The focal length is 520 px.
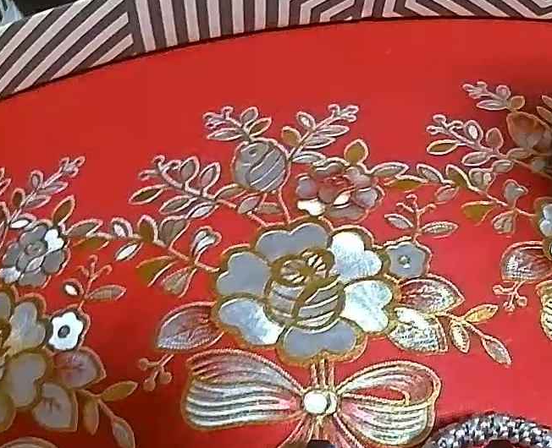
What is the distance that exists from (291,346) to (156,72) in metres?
0.145

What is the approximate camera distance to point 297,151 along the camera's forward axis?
187 millimetres

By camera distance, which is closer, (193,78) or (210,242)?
(210,242)

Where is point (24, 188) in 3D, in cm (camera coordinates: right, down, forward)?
(-10.0, -1.8, 18.9)

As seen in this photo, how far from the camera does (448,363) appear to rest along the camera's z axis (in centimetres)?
13.4

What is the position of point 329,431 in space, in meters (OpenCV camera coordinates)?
(0.013, 0.053, 0.125)

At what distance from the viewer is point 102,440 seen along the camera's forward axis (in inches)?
5.06

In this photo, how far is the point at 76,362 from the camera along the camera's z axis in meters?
0.143

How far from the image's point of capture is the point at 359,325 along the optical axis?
0.143m

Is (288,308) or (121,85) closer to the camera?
(288,308)

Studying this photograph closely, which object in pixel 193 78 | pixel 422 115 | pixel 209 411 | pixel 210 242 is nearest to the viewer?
pixel 209 411

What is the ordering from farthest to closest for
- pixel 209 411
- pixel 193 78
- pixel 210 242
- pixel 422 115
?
pixel 193 78
pixel 422 115
pixel 210 242
pixel 209 411

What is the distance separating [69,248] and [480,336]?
13.5 cm

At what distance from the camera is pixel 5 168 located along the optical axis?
0.197 m

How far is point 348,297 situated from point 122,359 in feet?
0.225

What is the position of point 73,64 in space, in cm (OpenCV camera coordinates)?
(-9.7, -7.6, 22.4)

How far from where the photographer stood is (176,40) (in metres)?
0.229

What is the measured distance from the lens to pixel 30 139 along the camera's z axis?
206mm

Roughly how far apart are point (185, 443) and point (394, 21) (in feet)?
0.687

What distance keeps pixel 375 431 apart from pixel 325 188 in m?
0.083

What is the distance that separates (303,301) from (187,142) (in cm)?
8.1

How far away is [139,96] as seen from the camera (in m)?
0.214

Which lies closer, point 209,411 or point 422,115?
point 209,411
